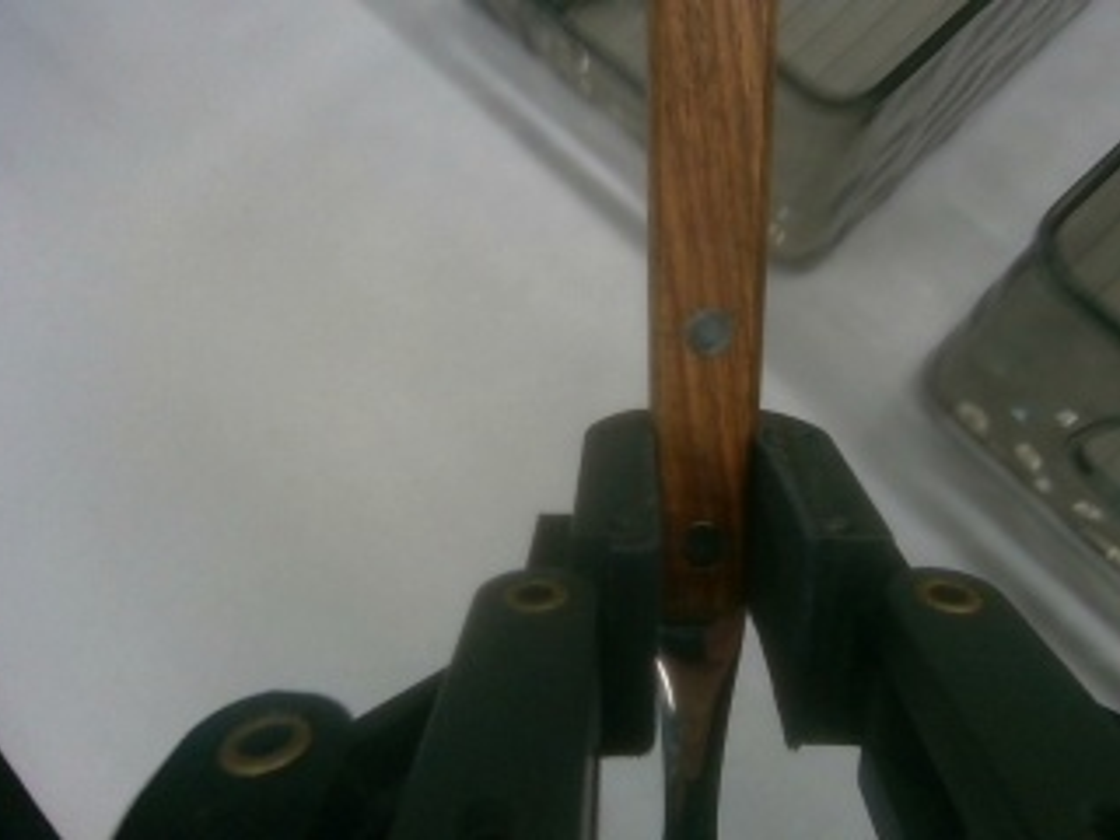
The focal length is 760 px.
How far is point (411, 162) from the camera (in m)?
0.23
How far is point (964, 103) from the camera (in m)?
0.20
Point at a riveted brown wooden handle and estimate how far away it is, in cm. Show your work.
Pixel: (712, 295)
Endpoints: (652, 311), (761, 311)
Span in pixels = 761 - 652 = 109 px
True span ≈ 1.1 cm
Depth = focal length · true span / span in pixels = 760 · 1.1 / 109 = 7.7 cm
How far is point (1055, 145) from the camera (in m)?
0.22
